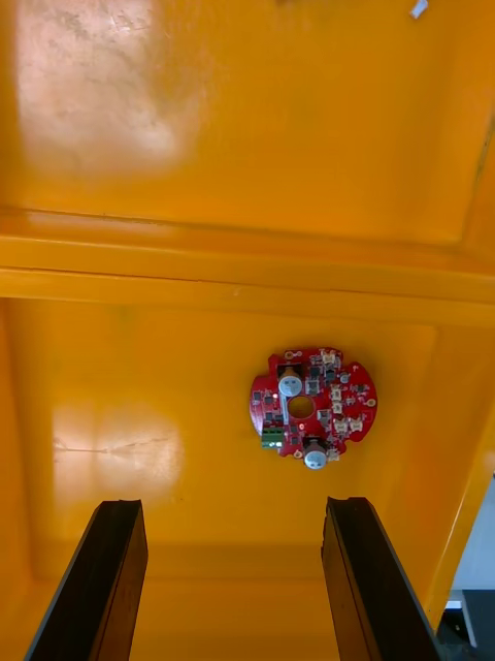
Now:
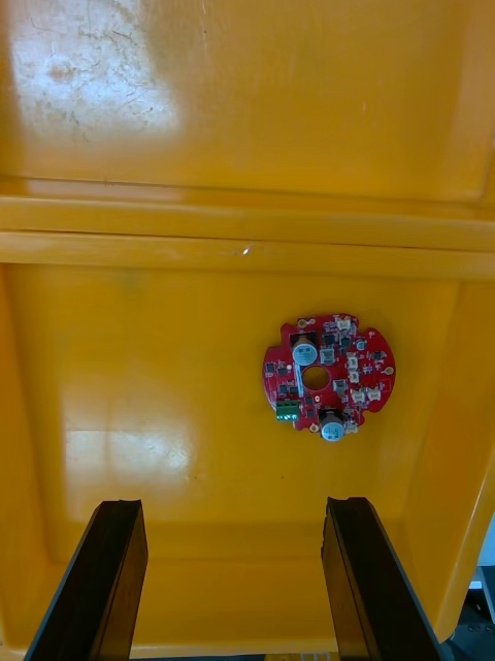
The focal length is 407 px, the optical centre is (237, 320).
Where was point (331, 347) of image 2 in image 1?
[316, 379]
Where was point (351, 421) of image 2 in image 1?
[333, 450]
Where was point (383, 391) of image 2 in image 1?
[364, 422]
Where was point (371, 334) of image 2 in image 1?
[355, 367]
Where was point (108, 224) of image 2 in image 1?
[106, 266]
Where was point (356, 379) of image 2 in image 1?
[339, 410]
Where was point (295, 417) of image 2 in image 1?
[280, 444]
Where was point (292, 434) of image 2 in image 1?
[276, 460]
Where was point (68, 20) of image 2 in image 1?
[74, 66]
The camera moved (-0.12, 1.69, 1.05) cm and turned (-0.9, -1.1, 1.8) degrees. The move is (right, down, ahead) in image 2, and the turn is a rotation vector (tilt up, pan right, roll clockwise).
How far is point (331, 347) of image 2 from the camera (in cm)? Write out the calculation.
Match in image 1: (316, 379)
Lens distortion: small
With the camera's turn undone = (316, 379) rotated by (0.9, 1.1, -1.8) degrees = (326, 370)
Shift in y = 370 - 347 = 23 px
Pixels from centre = 370 - 320 = 50 px
Depth = (focal length · move down - pixels from centre · move ahead) / shift = (407 · 1.69 - 50 · 1.05) / 23 = (687.83 - 52.5) / 23 = 635.33 / 23 = 27.6 cm
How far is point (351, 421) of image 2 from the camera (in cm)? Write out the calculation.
Match in image 1: (333, 450)
Lens distortion: small
With the camera's turn undone = (333, 450) rotated by (0.9, 1.1, -1.8) degrees = (345, 440)
Shift in y = 440 - 421 = 19 px
Pixels from centre = 440 - 320 = 120 px
Depth = (focal length · move down - pixels from centre · move ahead) / shift = (407 · 1.69 - 120 · 1.05) / 19 = (687.83 - 126) / 19 = 561.83 / 19 = 29.6 cm
